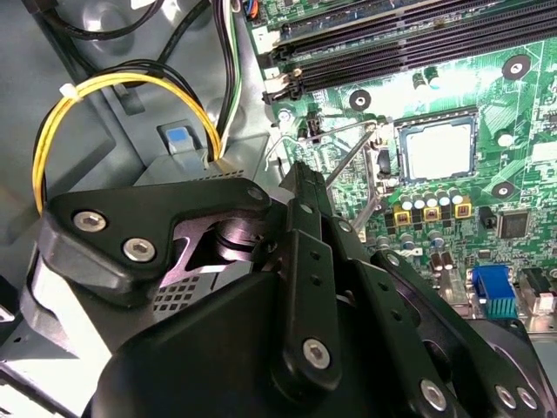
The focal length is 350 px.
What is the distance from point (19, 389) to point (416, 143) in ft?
0.71

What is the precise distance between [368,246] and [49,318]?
21.1 centimetres

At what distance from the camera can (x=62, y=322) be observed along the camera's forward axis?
7.3 centimetres

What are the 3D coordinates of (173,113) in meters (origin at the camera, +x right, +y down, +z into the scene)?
(-0.068, -0.061, 0.224)

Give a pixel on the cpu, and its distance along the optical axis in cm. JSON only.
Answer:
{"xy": [439, 151], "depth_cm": 19.4}

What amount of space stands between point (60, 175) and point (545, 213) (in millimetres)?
289

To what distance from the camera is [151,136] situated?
237mm

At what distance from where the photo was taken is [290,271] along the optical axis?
8.4cm

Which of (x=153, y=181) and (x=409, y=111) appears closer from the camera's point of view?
(x=409, y=111)

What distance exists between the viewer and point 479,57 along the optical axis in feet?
0.55

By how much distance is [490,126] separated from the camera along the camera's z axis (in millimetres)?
187

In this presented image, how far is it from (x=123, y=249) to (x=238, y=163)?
135mm

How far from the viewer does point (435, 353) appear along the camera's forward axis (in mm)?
98

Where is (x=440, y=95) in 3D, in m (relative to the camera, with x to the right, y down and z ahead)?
(0.087, -0.059, 0.182)

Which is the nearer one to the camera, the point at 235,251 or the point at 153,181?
the point at 235,251

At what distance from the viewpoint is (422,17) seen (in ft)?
0.51

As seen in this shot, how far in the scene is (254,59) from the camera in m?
0.19

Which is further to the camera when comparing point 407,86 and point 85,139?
point 85,139
